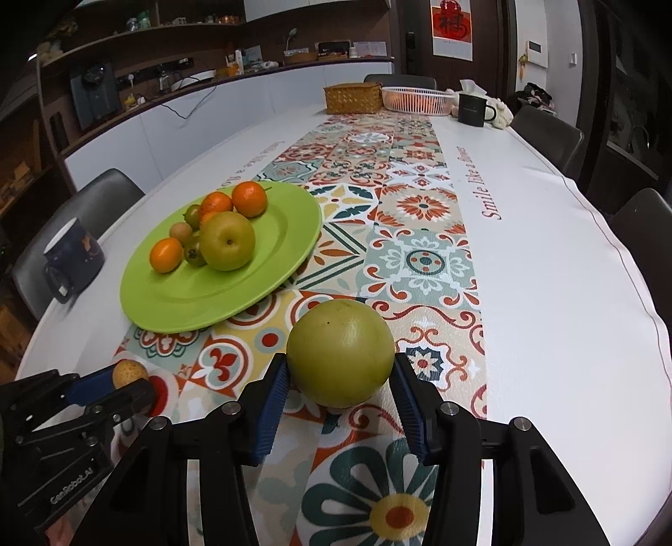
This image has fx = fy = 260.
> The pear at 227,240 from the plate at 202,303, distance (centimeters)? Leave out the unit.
5.2
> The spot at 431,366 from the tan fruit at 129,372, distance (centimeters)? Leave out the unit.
19.3
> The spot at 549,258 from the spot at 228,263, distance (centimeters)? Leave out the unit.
30.2
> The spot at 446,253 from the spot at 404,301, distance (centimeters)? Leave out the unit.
7.0
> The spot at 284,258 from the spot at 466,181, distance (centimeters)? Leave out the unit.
27.6
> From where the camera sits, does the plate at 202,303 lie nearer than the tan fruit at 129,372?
No.
